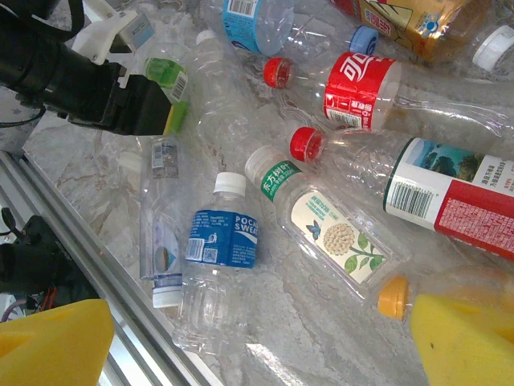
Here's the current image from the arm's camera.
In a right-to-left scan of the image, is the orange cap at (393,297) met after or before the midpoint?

before

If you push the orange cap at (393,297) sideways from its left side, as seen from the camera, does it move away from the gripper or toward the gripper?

away from the gripper

